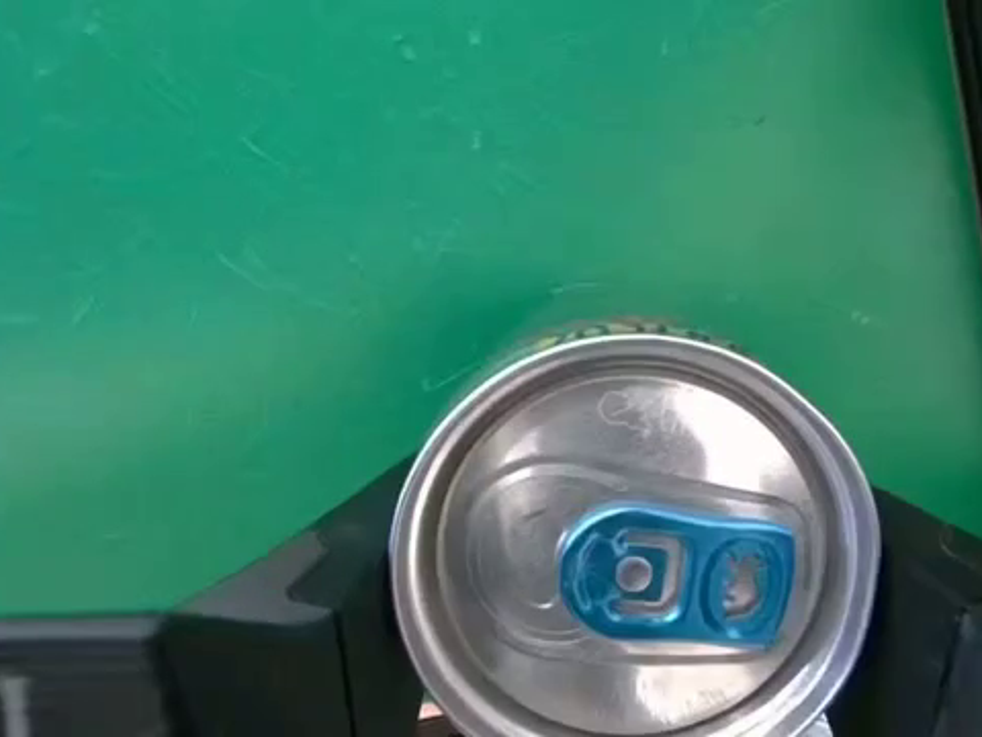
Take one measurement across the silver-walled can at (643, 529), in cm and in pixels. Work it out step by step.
Real size ≈ 5.1 cm
Opposite edges: (393, 529), (876, 529)
Apparent size = 876 - 393 = 483 px
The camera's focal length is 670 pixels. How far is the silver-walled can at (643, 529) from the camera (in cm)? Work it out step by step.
Depth = focal length * real size / apparent size = 670 * 5.1 / 483 = 7.1 cm
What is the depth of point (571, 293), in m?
0.209
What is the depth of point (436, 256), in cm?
20.7
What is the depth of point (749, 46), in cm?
19.5
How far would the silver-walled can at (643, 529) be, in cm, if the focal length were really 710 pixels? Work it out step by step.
Depth = focal length * real size / apparent size = 710 * 5.1 / 483 = 7.5 cm
